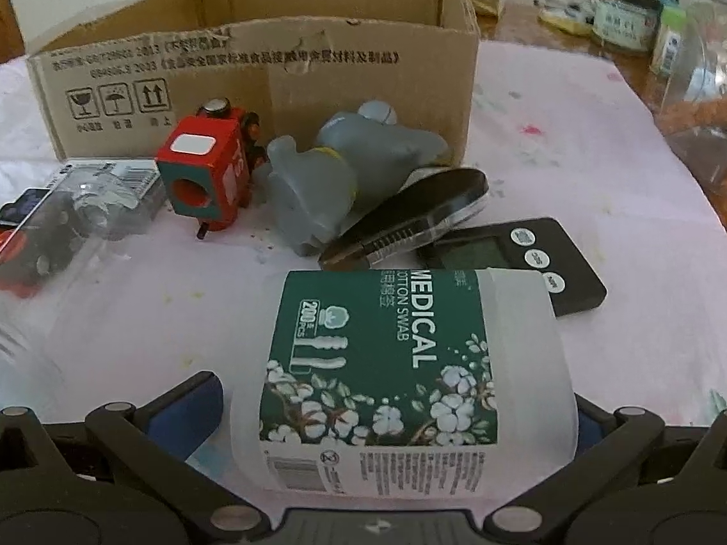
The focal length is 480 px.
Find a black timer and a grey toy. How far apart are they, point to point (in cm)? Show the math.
Black timer: at (541, 245), depth ≈ 19.3 cm
Grey toy: at (363, 158), depth ≈ 18.6 cm
Gap in the image plane ≈ 8.2 cm
Depth gap = 19.3 - 18.6 = 0.7 cm
Straight-line distance = √(gap in the image plane² + depth gap²) = √(8.2² + 0.7²) = 8.2 cm
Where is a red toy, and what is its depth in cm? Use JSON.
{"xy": [203, 167], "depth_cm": 17.0}
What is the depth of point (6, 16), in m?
0.500
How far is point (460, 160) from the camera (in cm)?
24.0
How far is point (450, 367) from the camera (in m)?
0.110
